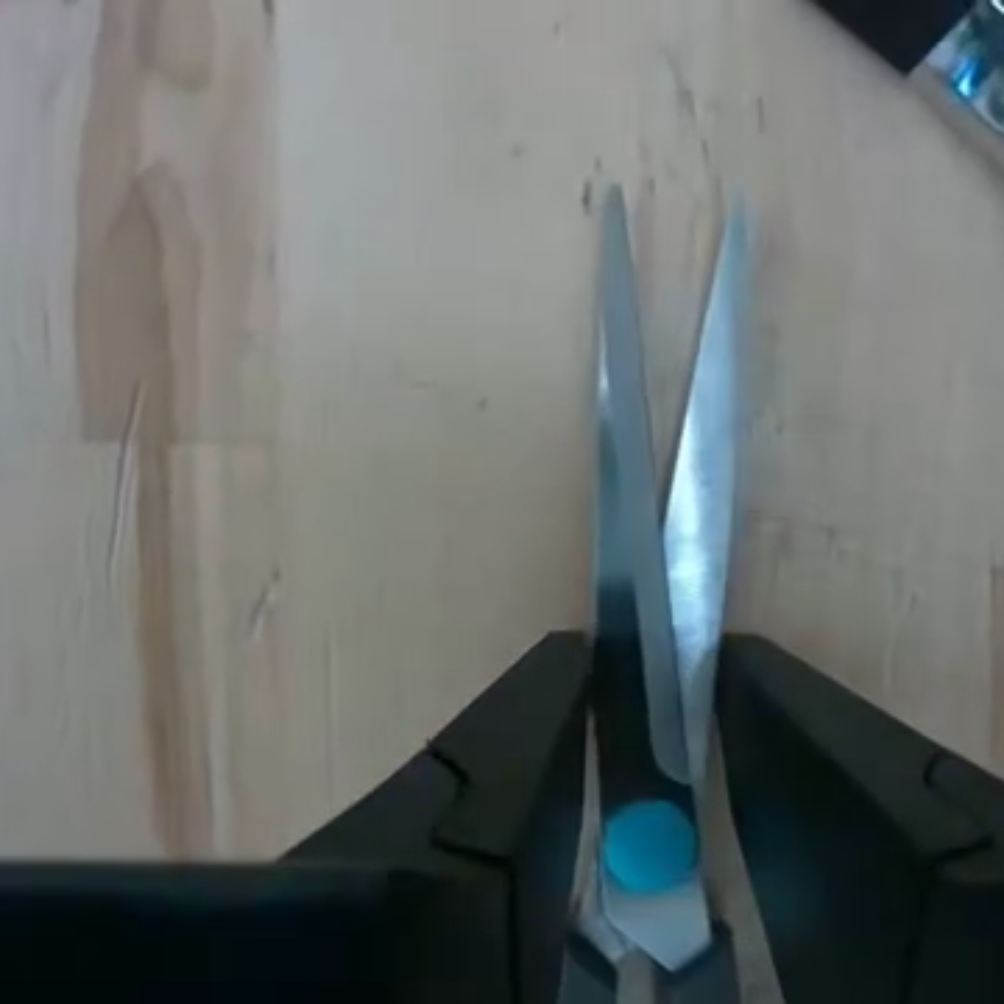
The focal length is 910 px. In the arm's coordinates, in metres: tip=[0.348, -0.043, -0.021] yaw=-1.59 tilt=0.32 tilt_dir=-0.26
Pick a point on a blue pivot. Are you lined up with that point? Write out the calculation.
Blue pivot: pixel (651, 846)
Going straight down, the gripper lands at: (656, 669)
Error right in the image ≈ -0.003 m
Error up in the image ≈ -0.017 m
Image right, in the arm's axes = (cos(yaw), sin(yaw)) = (cos(-1.59), sin(-1.59)) = (-0.019, -1.000)
Image up, in the arm's axes = (-sin(yaw), cos(yaw)) = (1.000, -0.019)
Move = error right × image right + error up × image up = -0.003 × (-0.019, -1.000) + (-0.017) × (1.000, -0.019) = (-0.017, 0.003) m
New position = tip + move = (0.348, -0.043) + (-0.017, 0.003) = (0.331, -0.040) m
Distance to move = √((-0.017)² + 0.003²) = 0.017 m
Lined up (within 0.02 m)? 0.017 < 0.02, so yes
